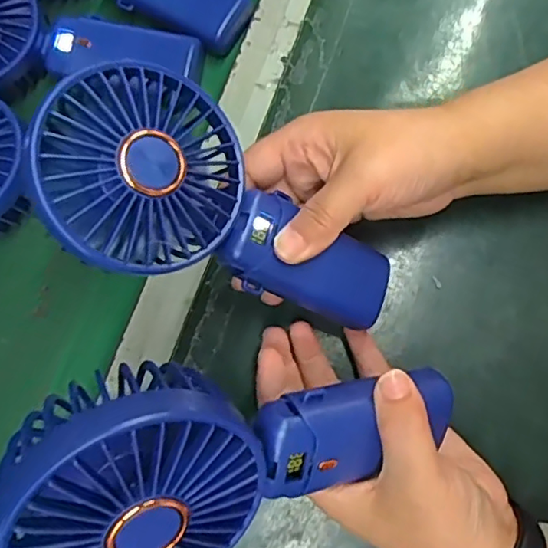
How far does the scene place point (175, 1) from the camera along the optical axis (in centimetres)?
37.2

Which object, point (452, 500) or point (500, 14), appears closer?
point (452, 500)

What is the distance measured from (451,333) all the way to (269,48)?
8.67 inches

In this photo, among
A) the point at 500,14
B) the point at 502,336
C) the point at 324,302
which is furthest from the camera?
the point at 500,14

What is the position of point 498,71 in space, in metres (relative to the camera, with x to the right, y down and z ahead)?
(0.147, -0.133, 0.362)

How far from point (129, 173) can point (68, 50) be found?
0.18m

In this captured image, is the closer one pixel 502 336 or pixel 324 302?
pixel 324 302

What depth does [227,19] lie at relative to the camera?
37.2 cm

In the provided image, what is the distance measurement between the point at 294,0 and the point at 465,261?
212 mm

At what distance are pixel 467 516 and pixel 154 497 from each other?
0.13 m

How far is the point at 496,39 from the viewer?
36.6 cm

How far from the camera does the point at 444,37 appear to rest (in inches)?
14.57

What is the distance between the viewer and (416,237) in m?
0.35

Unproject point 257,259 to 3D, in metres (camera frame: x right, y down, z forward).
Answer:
(-0.007, -0.007, 0.276)

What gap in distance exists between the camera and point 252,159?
289 mm

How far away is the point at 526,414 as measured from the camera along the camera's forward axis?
0.33 m

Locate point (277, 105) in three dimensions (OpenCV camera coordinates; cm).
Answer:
(0.3, -10.9, 37.0)

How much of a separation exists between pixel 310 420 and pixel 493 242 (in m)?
0.18

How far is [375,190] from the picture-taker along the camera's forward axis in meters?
0.26

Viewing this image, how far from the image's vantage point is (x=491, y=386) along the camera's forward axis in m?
0.33

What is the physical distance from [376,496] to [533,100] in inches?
8.01

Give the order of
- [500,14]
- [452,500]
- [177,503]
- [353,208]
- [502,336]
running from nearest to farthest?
[177,503], [452,500], [353,208], [502,336], [500,14]

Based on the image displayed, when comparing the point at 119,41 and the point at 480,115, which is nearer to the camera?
the point at 480,115
